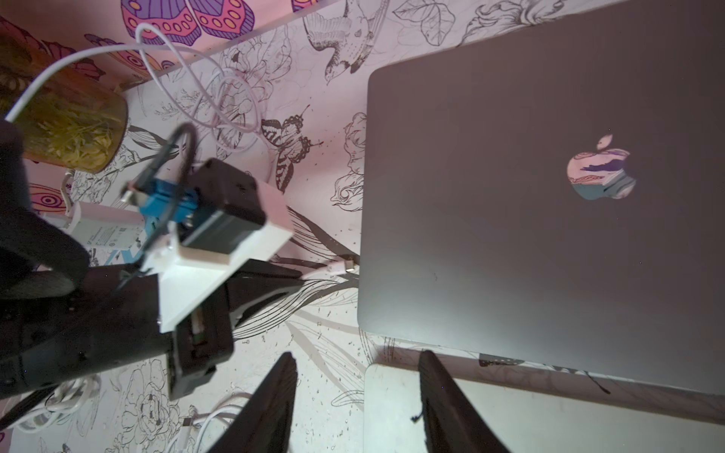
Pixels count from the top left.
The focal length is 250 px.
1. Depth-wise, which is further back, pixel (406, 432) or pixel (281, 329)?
pixel (281, 329)
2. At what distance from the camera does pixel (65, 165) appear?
421 mm
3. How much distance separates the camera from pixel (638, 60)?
155 mm
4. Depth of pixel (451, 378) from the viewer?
79 mm
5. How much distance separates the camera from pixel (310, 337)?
228 mm
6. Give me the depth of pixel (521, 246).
164 mm
